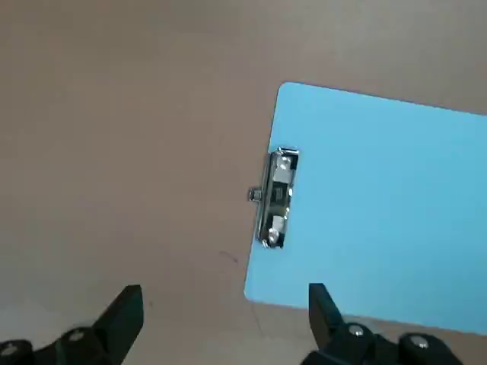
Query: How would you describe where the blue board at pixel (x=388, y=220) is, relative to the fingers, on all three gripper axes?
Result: Move 15.2 cm right, 0.2 cm up and 13.9 cm forward.
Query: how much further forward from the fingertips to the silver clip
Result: 13.1 cm ahead.
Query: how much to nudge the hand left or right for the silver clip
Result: It comes to 3.5 cm right.
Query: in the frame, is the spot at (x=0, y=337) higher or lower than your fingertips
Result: The spot at (x=0, y=337) is lower in the frame.
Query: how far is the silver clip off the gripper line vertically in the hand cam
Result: The silver clip is 2.8 cm up.
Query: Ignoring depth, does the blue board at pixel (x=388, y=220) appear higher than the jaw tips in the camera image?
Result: Yes.
